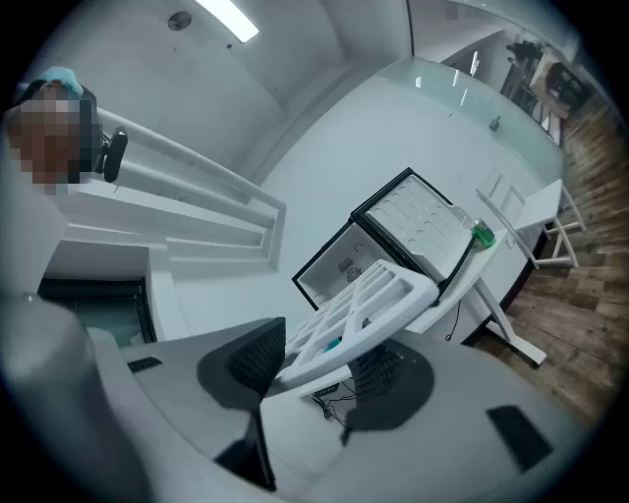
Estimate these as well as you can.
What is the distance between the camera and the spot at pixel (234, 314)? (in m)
Approximately 0.771 m.
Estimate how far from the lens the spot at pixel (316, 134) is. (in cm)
Approximately 138.2 cm.
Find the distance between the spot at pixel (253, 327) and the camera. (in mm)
Approximately 83 mm.
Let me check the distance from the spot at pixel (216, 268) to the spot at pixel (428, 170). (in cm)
Approximately 171.8 cm.
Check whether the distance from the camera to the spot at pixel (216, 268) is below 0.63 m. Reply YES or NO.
NO.
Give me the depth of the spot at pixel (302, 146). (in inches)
Approximately 57.1 in.
